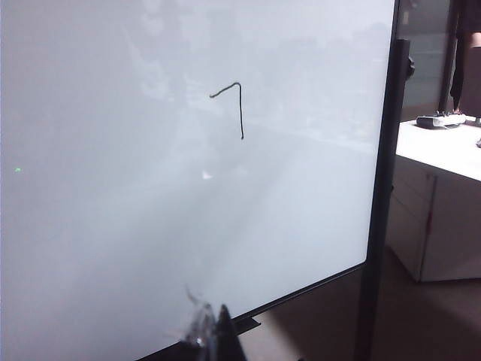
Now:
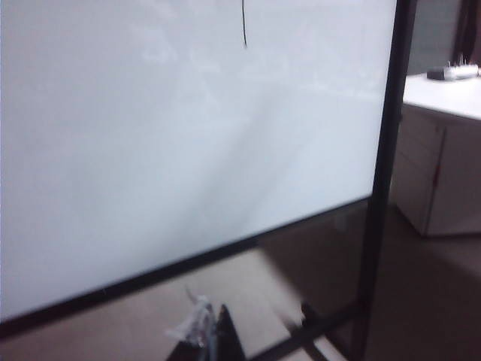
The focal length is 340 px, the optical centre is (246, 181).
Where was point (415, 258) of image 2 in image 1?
[410, 306]
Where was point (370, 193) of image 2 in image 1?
[364, 259]
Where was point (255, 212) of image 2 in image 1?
[251, 287]
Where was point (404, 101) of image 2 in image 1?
[397, 153]
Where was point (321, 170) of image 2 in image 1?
[316, 241]
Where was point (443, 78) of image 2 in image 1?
[433, 127]
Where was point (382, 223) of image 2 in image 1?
[377, 287]
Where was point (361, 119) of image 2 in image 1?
[354, 192]
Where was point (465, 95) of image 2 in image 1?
[454, 149]
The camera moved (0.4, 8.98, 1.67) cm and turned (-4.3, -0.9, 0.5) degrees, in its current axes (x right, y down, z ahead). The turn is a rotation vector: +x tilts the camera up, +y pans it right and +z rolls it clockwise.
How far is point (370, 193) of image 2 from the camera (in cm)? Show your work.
Match in image 1: (364, 259)
Lens distortion: small
Corrected for the turn = (364, 259) rotated by (4.3, 0.9, -0.5) degrees = (369, 232)
Shift in y = 232 − 193 = 39 px
Pixels from centre = 232 − 181 = 51 px
Depth = (focal length × move down − pixels from centre × move ahead) ÷ shift = (340 × 8.98 − 51 × 1.67) ÷ 39 = (3053.2 − 85.17) ÷ 39 = 2968.03 ÷ 39 = 76.1 cm
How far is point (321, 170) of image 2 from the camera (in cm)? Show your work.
Match in image 1: (316, 241)
Lens distortion: small
Corrected for the turn = (316, 241) rotated by (4.3, 0.9, -0.5) degrees = (321, 215)
Shift in y = 215 − 170 = 45 px
Pixels from centre = 215 − 181 = 34 px
Depth = (focal length × move down − pixels from centre × move ahead) ÷ shift = (340 × 8.98 − 34 × 1.67) ÷ 45 = (3053.2 − 56.78) ÷ 45 = 2996.42 ÷ 45 = 66.6 cm
